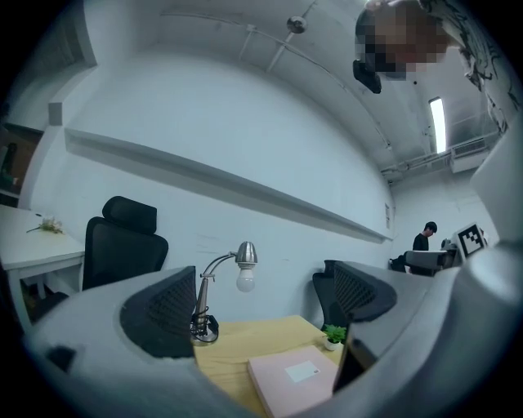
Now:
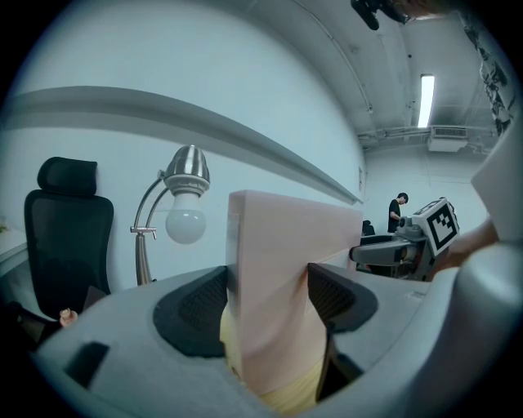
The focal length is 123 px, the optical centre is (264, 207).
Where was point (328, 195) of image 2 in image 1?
[353, 238]
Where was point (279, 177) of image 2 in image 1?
[303, 226]
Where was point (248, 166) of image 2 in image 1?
[277, 219]
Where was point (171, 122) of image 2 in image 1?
[217, 184]
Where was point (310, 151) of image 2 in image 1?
[332, 201]
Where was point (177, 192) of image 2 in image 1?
[243, 268]
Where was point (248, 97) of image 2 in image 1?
[277, 163]
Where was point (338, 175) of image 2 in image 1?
[362, 218]
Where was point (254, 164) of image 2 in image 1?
[282, 217]
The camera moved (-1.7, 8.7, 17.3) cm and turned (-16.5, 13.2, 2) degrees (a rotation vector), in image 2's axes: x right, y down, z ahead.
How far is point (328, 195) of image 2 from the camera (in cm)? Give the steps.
Match in image 1: (353, 238)
Lens distortion: too large to triangulate
Estimated depth ≈ 158.8 cm
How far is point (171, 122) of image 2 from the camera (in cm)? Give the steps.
Match in image 1: (217, 184)
Lens distortion: too large to triangulate
Estimated depth ≈ 48.8 cm
